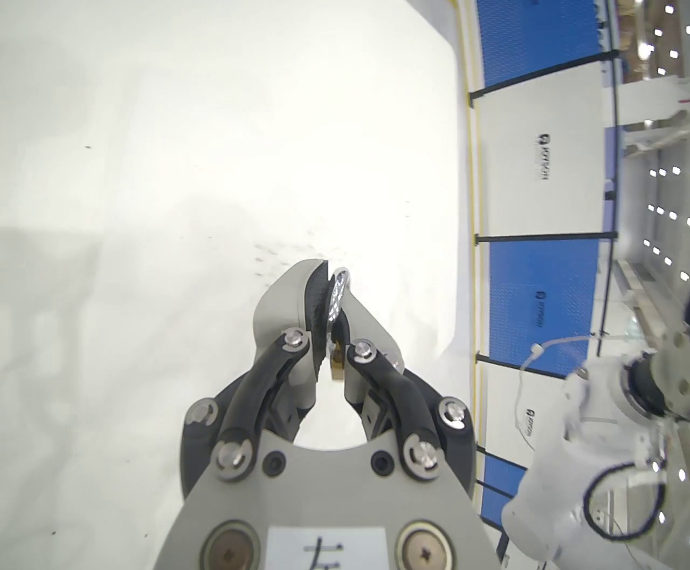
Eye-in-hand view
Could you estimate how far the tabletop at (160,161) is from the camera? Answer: 14.6 cm from the camera.
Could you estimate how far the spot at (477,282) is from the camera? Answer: 286.3 cm from the camera.
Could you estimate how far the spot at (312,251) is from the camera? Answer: 23.7 cm from the camera.
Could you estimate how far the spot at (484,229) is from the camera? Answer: 266.2 cm from the camera.
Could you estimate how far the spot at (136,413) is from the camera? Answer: 15.0 cm from the camera.
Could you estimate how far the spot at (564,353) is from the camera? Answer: 261.8 cm from the camera.
